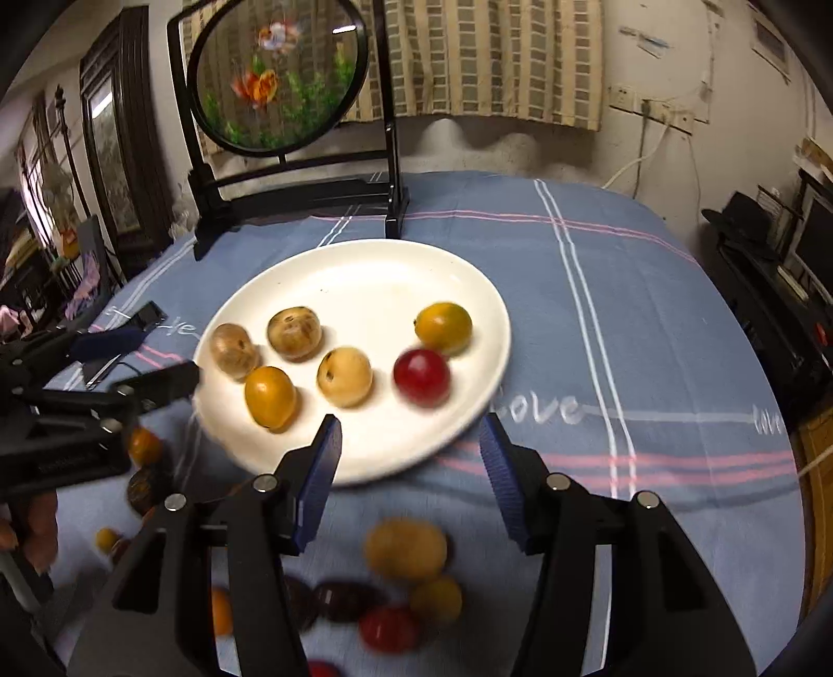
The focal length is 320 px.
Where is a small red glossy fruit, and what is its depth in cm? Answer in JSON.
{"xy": [420, 372], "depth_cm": 19.0}
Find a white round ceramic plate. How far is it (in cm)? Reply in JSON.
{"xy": [365, 290], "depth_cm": 30.6}
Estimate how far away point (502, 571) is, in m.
0.13
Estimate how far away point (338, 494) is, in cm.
17.4
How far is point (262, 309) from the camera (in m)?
0.29
